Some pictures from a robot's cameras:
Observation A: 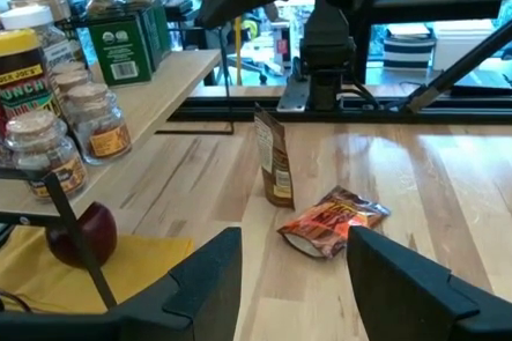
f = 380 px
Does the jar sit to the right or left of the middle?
left

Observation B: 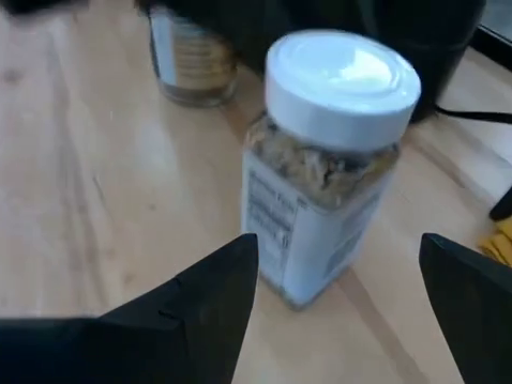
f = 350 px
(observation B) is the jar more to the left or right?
right

